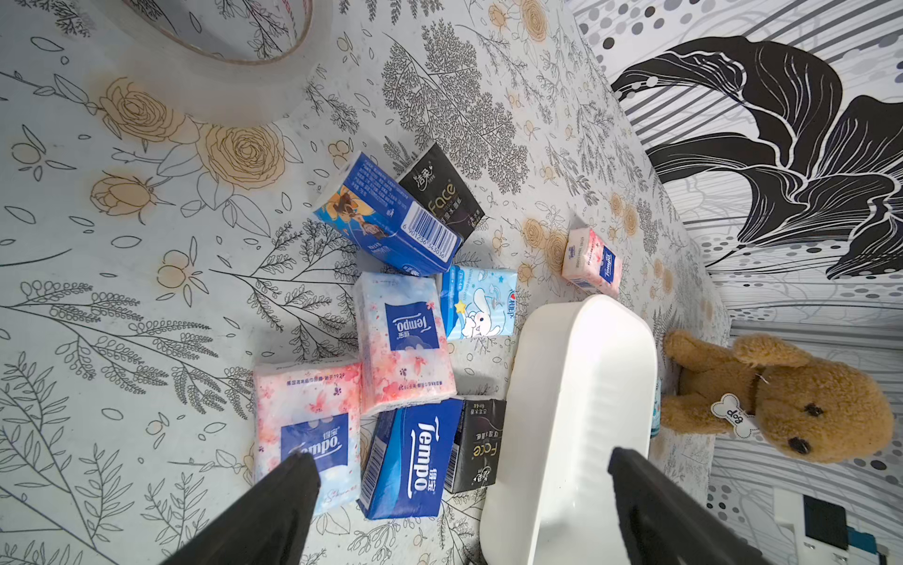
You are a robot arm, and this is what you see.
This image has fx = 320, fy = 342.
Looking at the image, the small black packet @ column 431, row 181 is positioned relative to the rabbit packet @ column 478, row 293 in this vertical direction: up.
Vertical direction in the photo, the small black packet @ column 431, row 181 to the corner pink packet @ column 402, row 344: down.
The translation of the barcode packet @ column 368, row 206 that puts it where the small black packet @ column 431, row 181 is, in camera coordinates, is 3cm right, 3cm up and 5cm forward.
